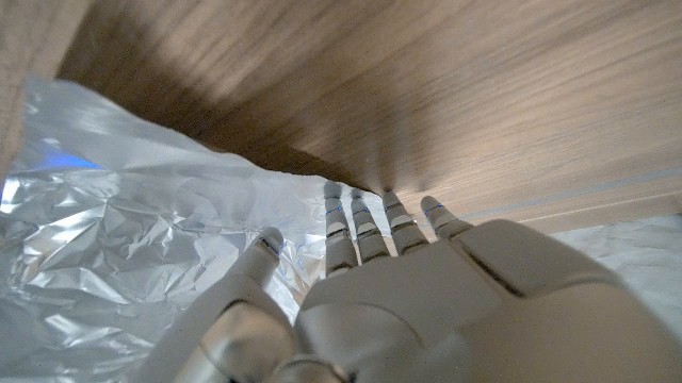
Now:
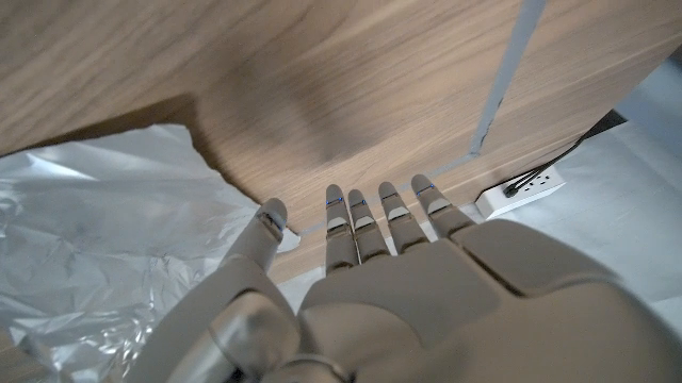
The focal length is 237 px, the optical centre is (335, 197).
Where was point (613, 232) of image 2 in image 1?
out of view
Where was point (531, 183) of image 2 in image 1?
out of view
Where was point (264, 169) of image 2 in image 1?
[418, 179]
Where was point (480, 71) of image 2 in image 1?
out of view
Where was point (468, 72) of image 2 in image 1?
out of view
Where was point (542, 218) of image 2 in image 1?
out of view
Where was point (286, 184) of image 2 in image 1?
[433, 195]
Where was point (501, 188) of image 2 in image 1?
out of view
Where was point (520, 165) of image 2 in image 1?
out of view
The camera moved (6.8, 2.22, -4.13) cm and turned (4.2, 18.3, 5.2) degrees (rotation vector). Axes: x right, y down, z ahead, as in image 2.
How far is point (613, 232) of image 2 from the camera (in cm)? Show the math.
Match in image 1: out of view, so can't triangulate
Depth by eye: about 44.3 cm
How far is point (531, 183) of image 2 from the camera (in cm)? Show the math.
Match in image 1: out of view, so can't triangulate
Depth by eye: about 47.1 cm
